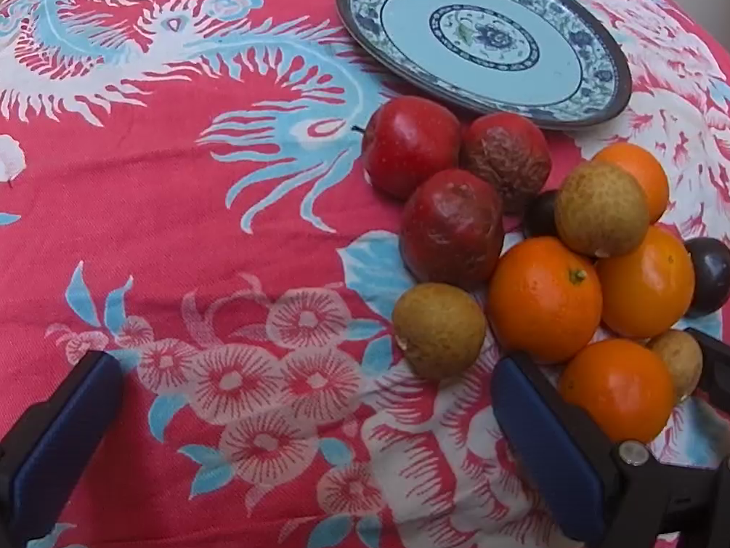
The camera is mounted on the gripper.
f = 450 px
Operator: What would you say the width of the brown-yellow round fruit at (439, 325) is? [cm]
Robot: 2.1
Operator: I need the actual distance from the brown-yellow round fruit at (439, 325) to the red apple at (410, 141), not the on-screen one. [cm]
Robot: 5.3
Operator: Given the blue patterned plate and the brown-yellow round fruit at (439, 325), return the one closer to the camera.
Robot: brown-yellow round fruit
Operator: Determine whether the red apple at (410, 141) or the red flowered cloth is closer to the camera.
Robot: red apple
